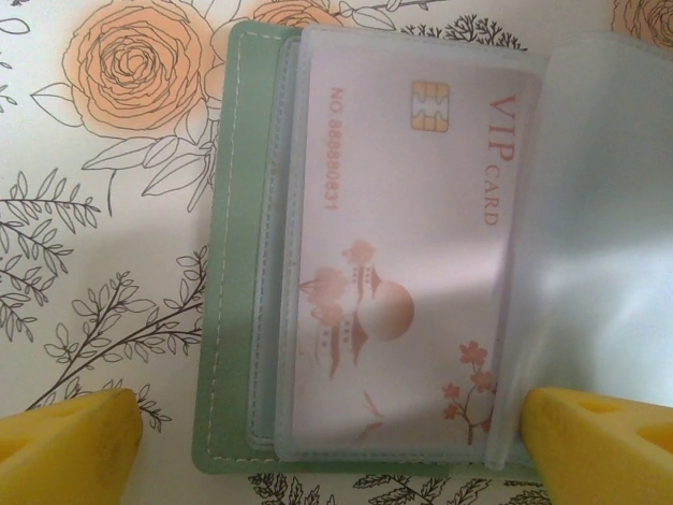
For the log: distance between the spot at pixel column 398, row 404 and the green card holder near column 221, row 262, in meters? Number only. 0.051
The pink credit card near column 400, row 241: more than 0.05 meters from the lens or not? yes
